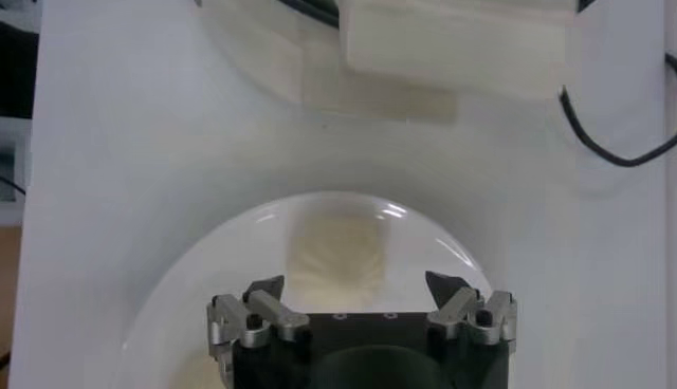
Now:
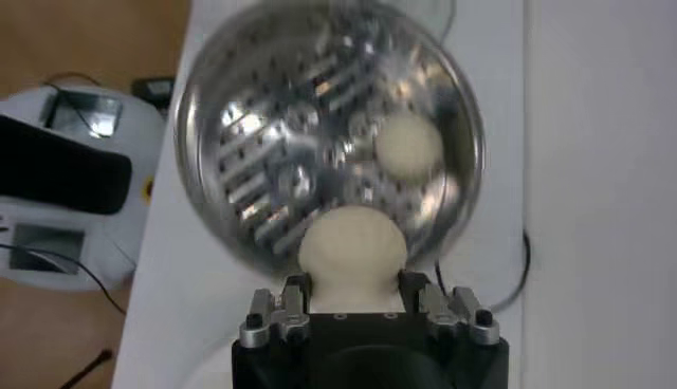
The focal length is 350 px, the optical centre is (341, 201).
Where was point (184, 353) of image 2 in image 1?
[145, 256]
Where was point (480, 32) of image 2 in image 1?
out of view
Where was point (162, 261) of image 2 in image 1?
[84, 99]
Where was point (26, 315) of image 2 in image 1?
out of view
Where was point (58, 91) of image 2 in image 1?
out of view
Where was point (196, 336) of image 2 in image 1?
[162, 227]
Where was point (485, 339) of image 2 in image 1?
on the gripper
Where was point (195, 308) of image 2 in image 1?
[155, 179]
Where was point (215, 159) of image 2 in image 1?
out of view
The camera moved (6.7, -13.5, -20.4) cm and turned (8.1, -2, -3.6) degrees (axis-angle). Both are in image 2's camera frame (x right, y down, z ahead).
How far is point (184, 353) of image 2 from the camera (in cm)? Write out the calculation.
Match in image 1: (145, 256)
Lens distortion: small
With the camera's turn undone = (145, 256) rotated by (-8.1, 2, 3.6) degrees = (151, 294)
Parallax in y = 294 - 353 = -59 px
Pixels from centre = 294 - 201 = 93 px
Depth = (focal length * move down - pixels from centre * move ahead) / parallax = (350 * (-13.5) - 93 * (-20.4)) / (-59) = (-4725 - (-1897.2)) / (-59) = -2827.8 / (-59) = 47.9 cm
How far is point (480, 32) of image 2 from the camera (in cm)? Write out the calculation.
Match in image 1: out of view, so can't triangulate
Depth by eye ≈ 63.8 cm
